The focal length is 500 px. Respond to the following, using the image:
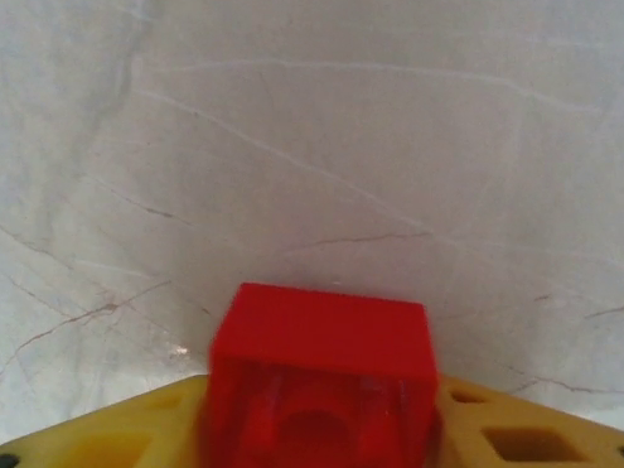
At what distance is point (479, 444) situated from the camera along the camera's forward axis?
0.066 metres

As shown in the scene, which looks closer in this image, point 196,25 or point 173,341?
point 196,25

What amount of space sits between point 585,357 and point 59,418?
10.9 centimetres

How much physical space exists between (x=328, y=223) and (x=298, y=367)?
2.6cm

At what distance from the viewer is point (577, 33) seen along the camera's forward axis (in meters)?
0.070

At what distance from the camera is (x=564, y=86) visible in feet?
0.239

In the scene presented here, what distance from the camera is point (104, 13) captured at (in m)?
0.076

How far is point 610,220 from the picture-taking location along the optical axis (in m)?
0.080

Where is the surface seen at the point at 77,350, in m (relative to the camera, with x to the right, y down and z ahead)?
(-0.049, 0.024, 0.102)

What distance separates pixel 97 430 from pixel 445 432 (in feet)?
0.163

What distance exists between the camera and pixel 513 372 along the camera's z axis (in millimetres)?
93

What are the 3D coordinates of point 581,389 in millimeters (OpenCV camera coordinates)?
(50, 29, 93)

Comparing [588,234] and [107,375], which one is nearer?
[588,234]

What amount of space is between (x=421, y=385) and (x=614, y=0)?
0.060 meters

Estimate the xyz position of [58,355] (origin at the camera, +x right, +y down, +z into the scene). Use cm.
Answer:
(-5.3, 2.5, 10.3)

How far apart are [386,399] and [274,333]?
0.74 inches

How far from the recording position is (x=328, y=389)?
2.80 inches

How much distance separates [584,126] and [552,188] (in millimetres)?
10

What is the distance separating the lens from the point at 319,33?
7.3 centimetres

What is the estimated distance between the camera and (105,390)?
0.106 metres

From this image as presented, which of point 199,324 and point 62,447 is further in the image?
point 199,324
